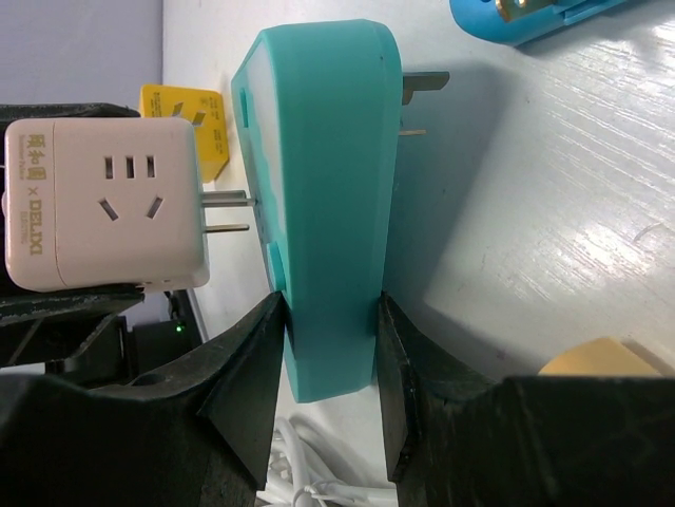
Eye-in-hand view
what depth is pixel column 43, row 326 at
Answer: 17 cm.
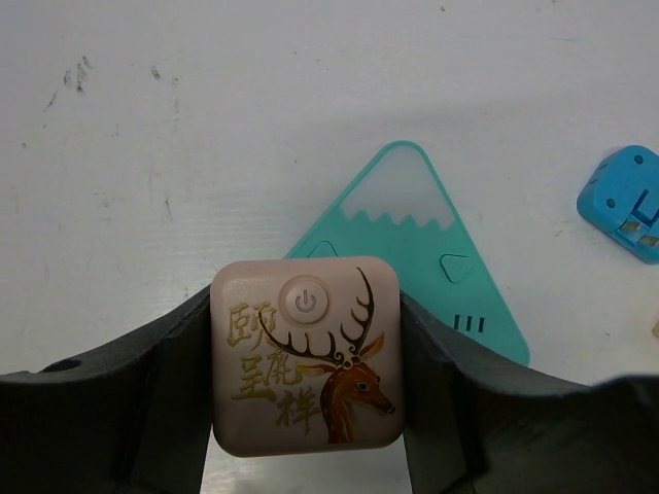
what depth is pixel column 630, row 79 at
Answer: 27 cm.
